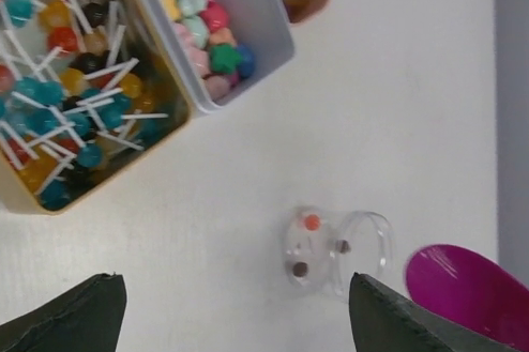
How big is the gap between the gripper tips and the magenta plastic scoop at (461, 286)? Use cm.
23.1 cm
